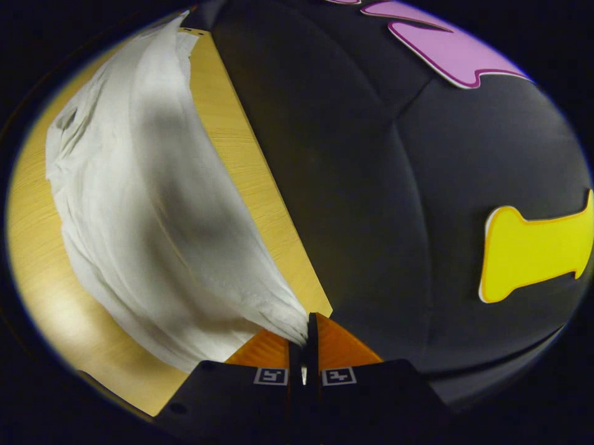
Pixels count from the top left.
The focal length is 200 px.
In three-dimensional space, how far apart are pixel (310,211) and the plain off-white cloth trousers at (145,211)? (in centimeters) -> The distance separating pixel (310,211) and the plain off-white cloth trousers at (145,211) is roughly 26.3 cm.
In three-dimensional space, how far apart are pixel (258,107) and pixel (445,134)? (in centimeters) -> The distance separating pixel (258,107) and pixel (445,134) is roughly 31.4 cm.
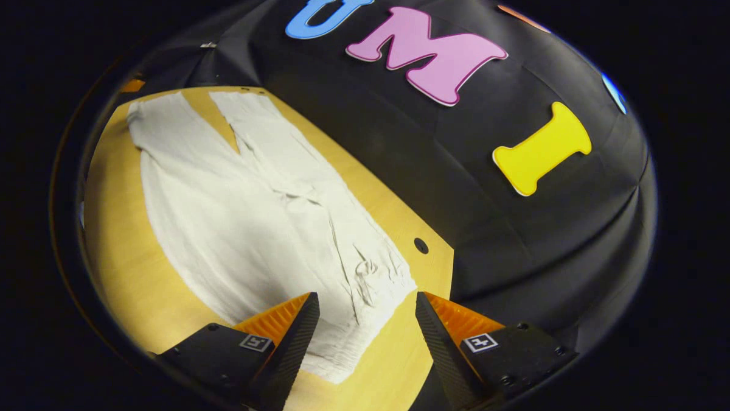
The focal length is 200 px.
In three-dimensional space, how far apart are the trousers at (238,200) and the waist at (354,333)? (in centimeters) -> The distance separating the trousers at (238,200) and the waist at (354,333) is roughly 28.9 cm.
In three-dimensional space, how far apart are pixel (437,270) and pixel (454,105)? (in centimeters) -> The distance separating pixel (437,270) and pixel (454,105) is roughly 46.8 cm.
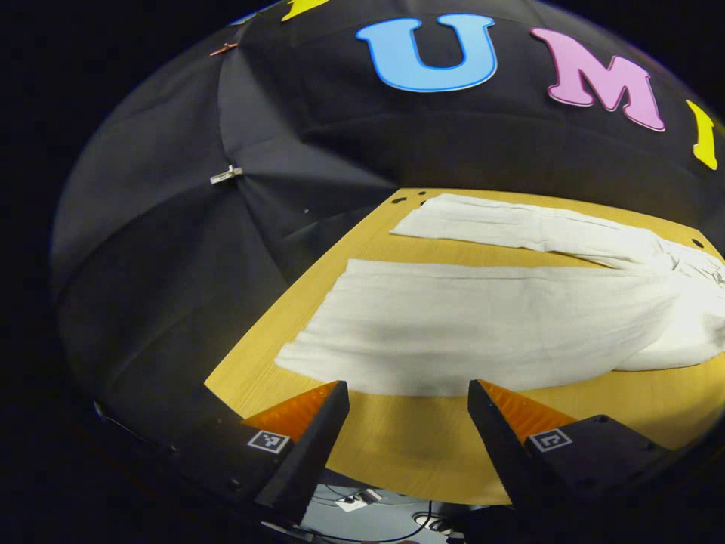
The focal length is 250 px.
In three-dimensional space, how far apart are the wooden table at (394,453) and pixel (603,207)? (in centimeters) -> The distance separating the wooden table at (394,453) and pixel (603,207) is roughly 77.7 cm.
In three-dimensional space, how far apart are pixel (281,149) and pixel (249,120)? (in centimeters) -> The distance separating pixel (281,149) and pixel (249,120) is roughly 17.6 cm.
